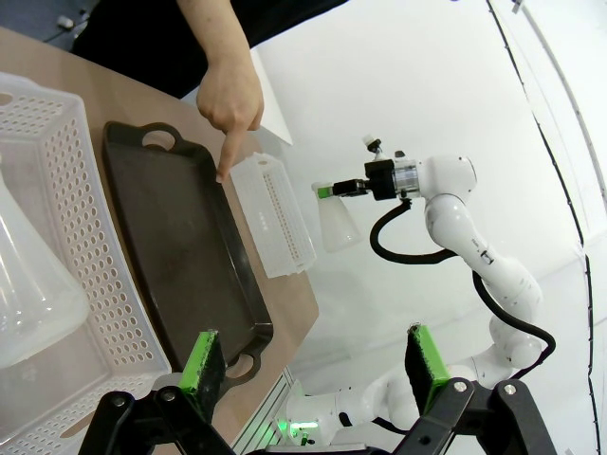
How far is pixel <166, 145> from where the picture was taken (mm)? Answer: 544 mm from the camera.
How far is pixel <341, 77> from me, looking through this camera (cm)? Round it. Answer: I'd say 151 cm.
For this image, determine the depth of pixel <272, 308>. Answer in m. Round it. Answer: Its depth is about 0.72 m.
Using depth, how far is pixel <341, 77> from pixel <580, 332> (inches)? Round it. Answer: Close to 74 in.
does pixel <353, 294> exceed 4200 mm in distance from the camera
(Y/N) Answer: N.
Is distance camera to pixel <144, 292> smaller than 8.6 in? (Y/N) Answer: N.
